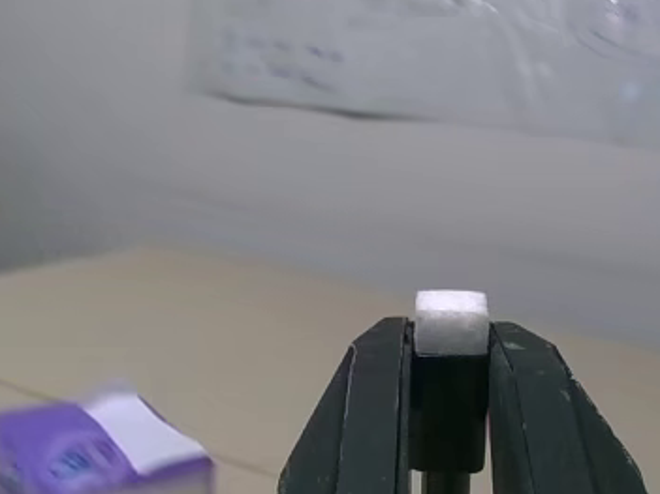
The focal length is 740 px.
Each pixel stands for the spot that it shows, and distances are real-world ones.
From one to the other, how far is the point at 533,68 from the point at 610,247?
0.31 meters

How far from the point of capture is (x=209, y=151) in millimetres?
1477

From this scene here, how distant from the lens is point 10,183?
175.2 cm

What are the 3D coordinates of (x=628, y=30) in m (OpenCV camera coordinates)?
(0.445, -0.322, 1.089)

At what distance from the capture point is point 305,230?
139.9 cm

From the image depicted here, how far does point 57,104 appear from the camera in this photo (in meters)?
1.64

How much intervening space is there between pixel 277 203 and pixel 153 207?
1.002 feet

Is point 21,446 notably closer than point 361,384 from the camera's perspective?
No

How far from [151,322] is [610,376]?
540mm

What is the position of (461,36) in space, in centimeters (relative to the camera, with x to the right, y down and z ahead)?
(21.5, -34.1, 120.6)

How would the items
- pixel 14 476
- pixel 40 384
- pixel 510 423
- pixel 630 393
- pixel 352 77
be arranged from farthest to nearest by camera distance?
pixel 352 77
pixel 630 393
pixel 40 384
pixel 14 476
pixel 510 423

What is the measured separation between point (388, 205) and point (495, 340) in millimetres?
1204

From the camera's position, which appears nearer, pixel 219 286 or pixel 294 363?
pixel 294 363

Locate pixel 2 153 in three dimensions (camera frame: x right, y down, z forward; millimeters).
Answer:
(-750, -216, 1748)

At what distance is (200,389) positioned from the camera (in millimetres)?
686

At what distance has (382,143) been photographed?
1.30 m

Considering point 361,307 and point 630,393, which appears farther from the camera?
point 361,307

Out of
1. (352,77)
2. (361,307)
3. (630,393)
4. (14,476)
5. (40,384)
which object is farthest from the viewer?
(352,77)

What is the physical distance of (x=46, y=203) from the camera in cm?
171.4

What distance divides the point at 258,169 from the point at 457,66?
43.1 centimetres

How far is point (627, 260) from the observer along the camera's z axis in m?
1.14

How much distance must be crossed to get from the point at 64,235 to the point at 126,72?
0.41 meters

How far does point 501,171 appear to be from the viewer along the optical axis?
120.9cm
